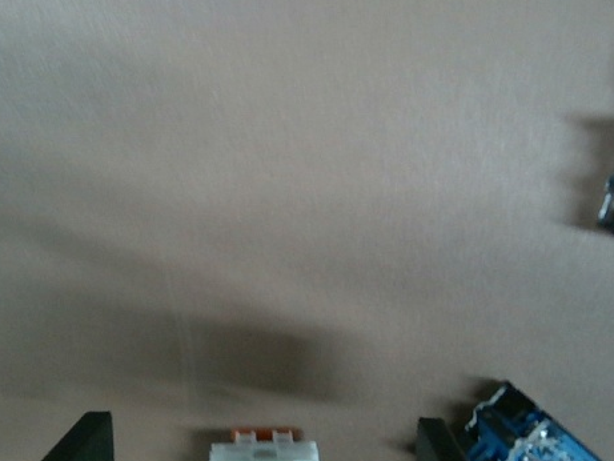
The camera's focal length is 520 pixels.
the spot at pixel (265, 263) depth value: 17.2 centimeters
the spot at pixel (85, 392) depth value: 17.5 centimeters
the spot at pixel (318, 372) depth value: 18.1 centimeters
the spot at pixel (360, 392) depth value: 18.4 centimeters
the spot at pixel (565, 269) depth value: 18.2 centimeters
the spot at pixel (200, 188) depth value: 16.6 centimeters
